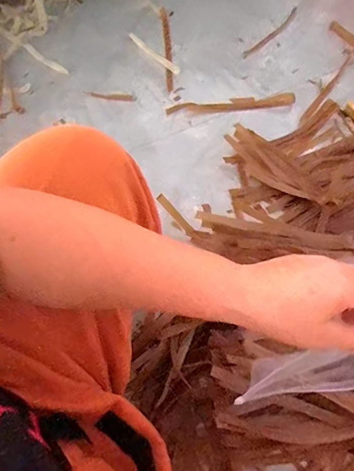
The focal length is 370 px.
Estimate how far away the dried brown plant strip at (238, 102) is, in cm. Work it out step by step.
Edges: (165, 111), (295, 99)
Physical size ≈ 33.2 cm
Size in the image = √((295 − 165)² + (111 − 99)²) = 131 px
Distance = focal length × physical size / size in the image = 370 × 33.2 / 131 = 93.8 cm
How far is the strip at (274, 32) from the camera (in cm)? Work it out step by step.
Edges: (244, 58), (296, 12)
Physical size ≈ 19.8 cm
Size in the image = √((296 − 244)² + (58 − 12)²) = 69 px
Distance = focal length × physical size / size in the image = 370 × 19.8 / 69 = 106.2 cm
